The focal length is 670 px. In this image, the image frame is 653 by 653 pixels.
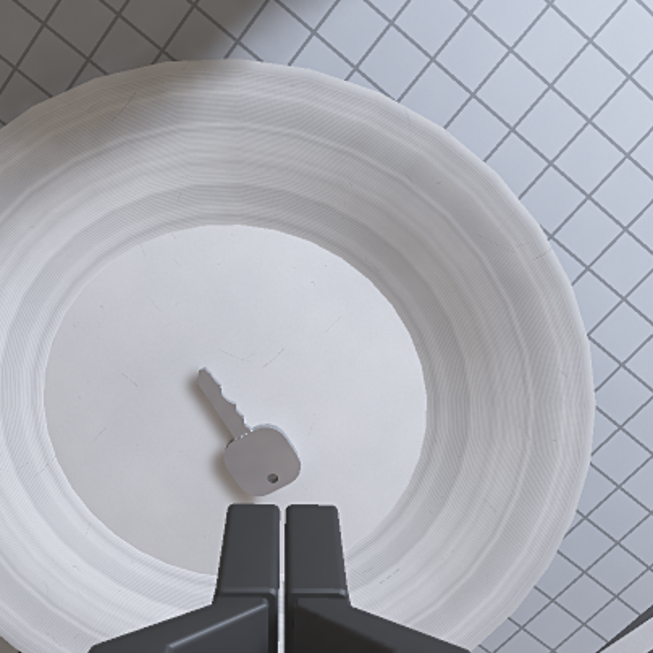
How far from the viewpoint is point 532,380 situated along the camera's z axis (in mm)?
231

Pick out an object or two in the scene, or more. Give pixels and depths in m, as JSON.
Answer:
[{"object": "key", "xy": [252, 445], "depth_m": 0.248}, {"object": "plate", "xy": [256, 283], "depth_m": 0.232}]

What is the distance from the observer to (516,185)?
0.227 meters

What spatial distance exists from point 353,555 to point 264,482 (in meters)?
0.047

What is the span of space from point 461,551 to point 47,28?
232 mm

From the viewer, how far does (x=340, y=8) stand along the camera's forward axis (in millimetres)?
209

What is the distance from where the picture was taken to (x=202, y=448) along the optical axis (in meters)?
0.252

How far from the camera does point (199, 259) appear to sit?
0.752ft

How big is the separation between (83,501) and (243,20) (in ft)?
0.607

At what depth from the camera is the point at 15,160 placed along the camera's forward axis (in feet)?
0.662

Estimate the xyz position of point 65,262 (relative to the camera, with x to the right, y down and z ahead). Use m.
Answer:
(-0.090, -0.022, 0.225)

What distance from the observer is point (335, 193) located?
0.711 ft

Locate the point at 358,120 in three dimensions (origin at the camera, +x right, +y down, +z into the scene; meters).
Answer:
(0.009, -0.062, 0.200)

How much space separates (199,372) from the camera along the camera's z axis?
0.239 meters
